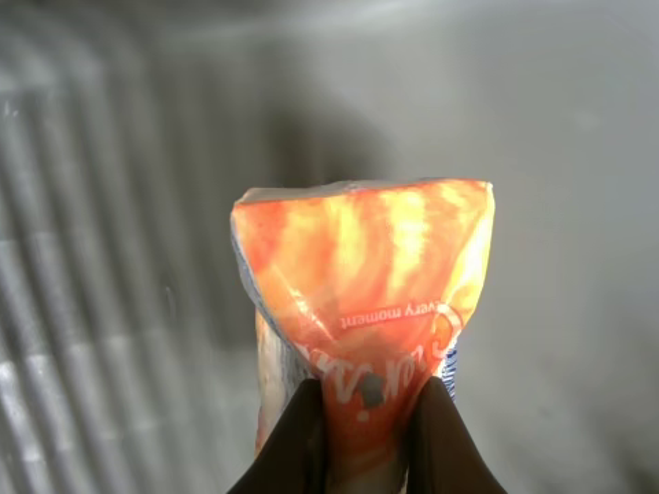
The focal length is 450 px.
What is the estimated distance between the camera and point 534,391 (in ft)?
0.58

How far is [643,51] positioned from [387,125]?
0.347 feet

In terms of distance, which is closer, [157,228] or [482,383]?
[157,228]

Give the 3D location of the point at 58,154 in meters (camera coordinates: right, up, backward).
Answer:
(-0.087, 0.030, -0.144)

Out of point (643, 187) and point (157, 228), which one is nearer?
point (157, 228)

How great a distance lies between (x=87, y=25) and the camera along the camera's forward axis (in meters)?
0.14

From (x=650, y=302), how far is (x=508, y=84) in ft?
0.35

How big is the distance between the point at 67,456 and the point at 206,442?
4.5 cm

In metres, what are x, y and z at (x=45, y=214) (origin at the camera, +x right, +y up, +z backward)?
(-0.091, 0.010, -0.145)

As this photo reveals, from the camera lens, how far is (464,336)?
17.0cm

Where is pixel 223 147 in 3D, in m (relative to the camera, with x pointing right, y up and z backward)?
(-0.036, 0.034, -0.152)

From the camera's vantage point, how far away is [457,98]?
160mm

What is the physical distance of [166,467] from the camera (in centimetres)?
15.9

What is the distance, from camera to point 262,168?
15.4cm

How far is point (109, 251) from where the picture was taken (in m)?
0.15

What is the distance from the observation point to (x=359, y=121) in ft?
0.51

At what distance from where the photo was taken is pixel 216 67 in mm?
148

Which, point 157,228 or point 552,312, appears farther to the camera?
point 552,312

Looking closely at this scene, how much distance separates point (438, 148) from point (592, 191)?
0.215 ft

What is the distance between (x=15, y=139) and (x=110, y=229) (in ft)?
0.13

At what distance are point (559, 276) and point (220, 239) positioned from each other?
5.14 inches
